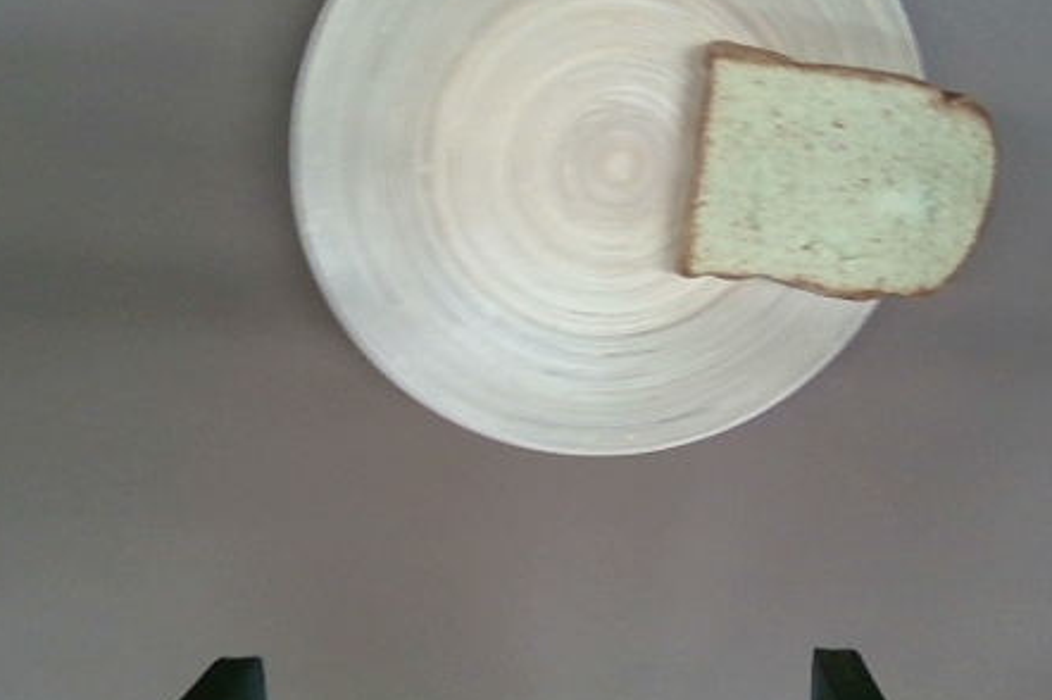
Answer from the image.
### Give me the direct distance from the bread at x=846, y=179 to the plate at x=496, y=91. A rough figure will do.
approximately 17cm

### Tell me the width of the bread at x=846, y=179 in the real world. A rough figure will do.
approximately 14cm

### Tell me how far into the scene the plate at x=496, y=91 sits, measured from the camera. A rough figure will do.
approximately 44cm

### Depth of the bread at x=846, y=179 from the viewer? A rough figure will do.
approximately 44cm

